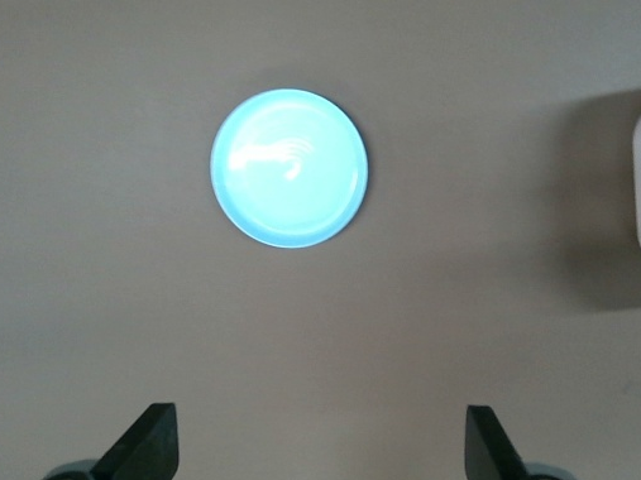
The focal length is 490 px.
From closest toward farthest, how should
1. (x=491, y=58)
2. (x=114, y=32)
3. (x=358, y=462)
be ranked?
(x=491, y=58)
(x=114, y=32)
(x=358, y=462)

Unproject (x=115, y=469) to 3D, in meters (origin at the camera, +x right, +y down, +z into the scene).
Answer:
(-0.048, 0.054, 0.117)

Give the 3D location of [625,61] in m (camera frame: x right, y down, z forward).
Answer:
(0.343, -0.202, 0.530)

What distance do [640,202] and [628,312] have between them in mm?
140

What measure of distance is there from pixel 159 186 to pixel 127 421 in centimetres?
32.8

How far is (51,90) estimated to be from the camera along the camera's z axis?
62.4 centimetres

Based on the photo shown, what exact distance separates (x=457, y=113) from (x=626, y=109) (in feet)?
0.631

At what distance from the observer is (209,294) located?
63.9cm

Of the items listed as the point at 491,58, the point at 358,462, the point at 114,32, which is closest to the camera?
the point at 491,58

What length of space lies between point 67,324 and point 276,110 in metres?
0.399

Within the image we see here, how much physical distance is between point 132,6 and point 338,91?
0.264 meters

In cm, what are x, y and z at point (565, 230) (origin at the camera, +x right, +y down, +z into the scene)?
(29.4, -1.1, 56.8)

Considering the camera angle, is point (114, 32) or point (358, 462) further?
point (358, 462)

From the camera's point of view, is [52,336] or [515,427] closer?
[515,427]

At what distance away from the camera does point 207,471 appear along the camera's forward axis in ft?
2.229

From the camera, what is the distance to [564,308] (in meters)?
0.582

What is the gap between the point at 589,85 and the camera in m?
0.539

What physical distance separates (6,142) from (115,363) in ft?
1.032

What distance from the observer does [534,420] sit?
608 millimetres

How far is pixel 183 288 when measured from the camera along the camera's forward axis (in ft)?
2.105

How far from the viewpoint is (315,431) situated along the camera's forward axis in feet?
2.131

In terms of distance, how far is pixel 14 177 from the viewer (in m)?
0.648

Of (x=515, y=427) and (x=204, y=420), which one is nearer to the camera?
(x=515, y=427)
